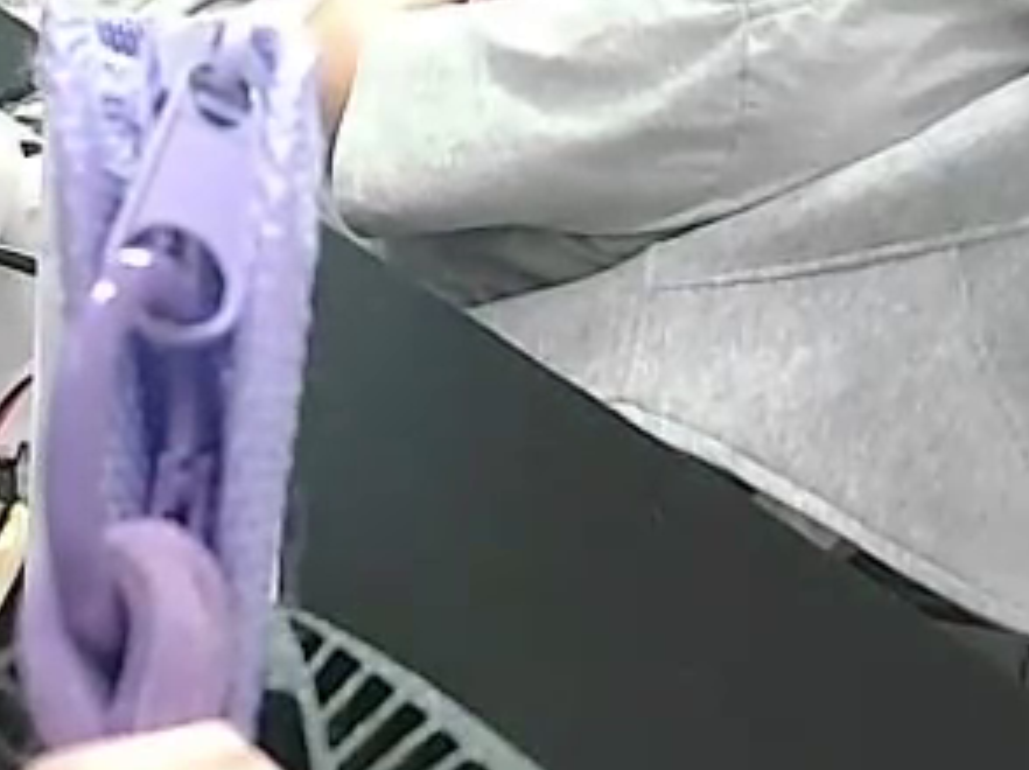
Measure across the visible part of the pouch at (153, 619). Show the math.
True size ≈ 1.7 cm
Opposite edges: (21, 618), (262, 620)
Size in the image = √((262 − 21)² + (620 − 618)²) = 241 px
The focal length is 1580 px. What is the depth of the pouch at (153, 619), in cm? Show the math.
Depth = focal length × true size / size in the image = 1580 × 1.7 / 241 = 11.1 cm
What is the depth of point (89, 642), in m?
0.113
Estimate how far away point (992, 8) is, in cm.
67.6
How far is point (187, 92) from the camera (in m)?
0.114
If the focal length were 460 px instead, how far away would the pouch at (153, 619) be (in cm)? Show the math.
Depth = focal length × true size / size in the image = 460 × 1.7 / 241 = 3.2 cm
